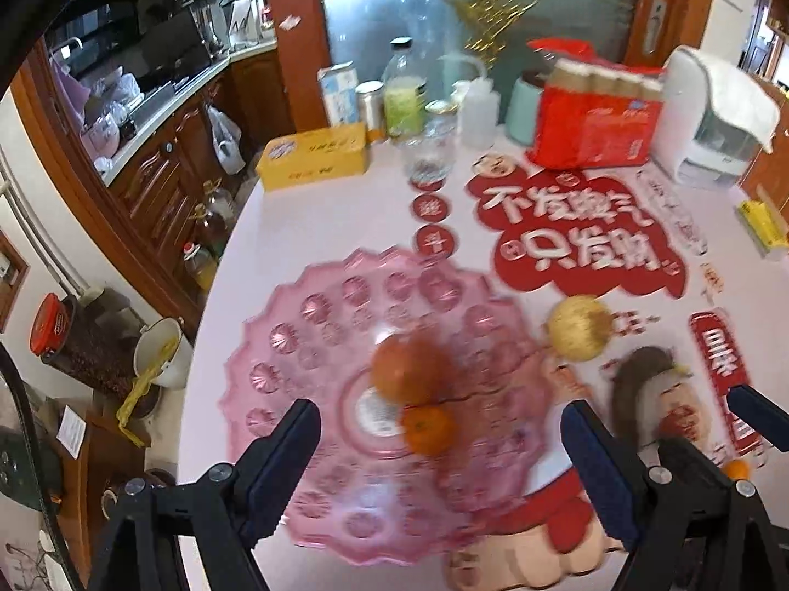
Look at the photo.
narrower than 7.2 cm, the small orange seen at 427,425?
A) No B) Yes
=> B) Yes
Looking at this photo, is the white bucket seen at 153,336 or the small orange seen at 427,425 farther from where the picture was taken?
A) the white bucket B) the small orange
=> A) the white bucket
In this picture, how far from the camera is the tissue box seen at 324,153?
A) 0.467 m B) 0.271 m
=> A) 0.467 m
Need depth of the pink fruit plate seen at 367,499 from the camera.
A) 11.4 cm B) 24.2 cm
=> B) 24.2 cm
